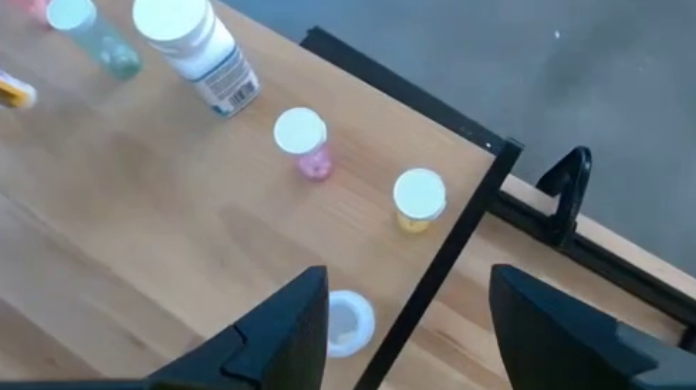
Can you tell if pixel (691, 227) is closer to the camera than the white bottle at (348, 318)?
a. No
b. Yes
a

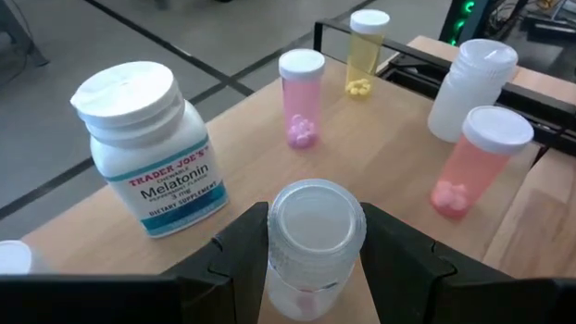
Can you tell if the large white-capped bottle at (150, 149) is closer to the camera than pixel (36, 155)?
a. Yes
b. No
a

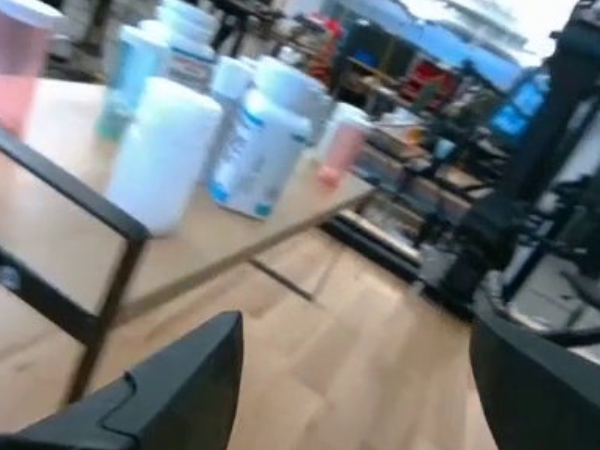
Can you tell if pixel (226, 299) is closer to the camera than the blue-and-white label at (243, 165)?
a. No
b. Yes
a

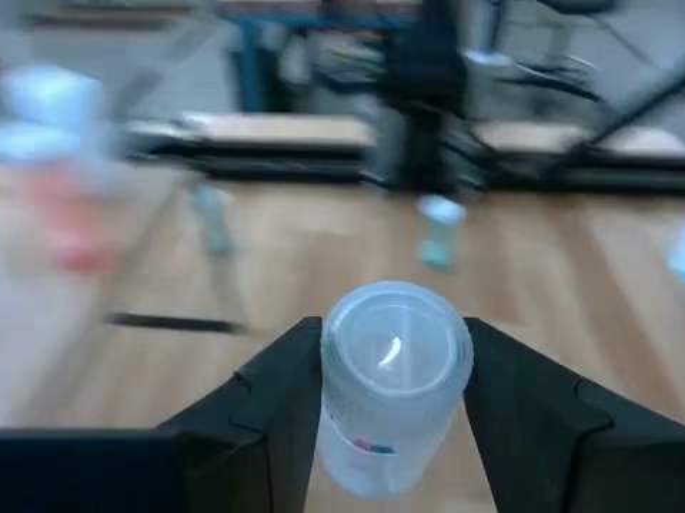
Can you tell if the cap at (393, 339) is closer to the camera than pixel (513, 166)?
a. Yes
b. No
a

